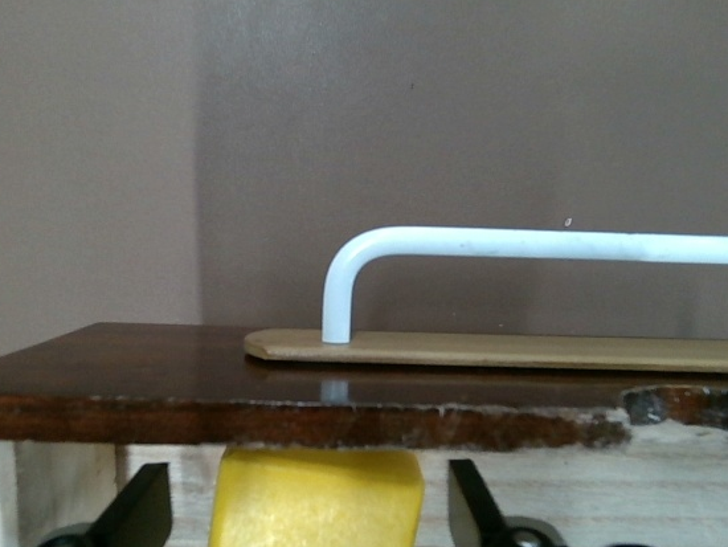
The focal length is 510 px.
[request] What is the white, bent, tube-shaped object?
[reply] A white handle or bar
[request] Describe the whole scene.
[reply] A glossy dark brown wooden surface with a worn front edge stands in front of a plain greyish-brown wall. A tan board with a white bent bar attached rests on top of it. Below the edge, a yellow block sits between two black gripper fingers, with pale wood behind.
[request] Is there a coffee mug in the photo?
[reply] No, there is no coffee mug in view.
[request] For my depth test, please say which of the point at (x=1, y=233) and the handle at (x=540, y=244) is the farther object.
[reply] The point at (x=1, y=233).
